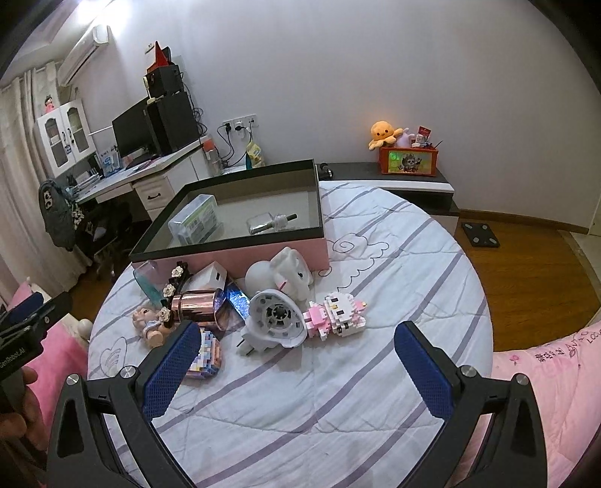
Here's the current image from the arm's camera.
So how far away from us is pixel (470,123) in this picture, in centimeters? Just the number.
92.4
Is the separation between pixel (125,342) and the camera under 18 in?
Yep
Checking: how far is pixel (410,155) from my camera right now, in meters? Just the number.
1.015
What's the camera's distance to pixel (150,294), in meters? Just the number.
0.223
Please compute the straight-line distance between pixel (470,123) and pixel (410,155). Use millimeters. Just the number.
553
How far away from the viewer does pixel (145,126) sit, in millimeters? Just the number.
1172
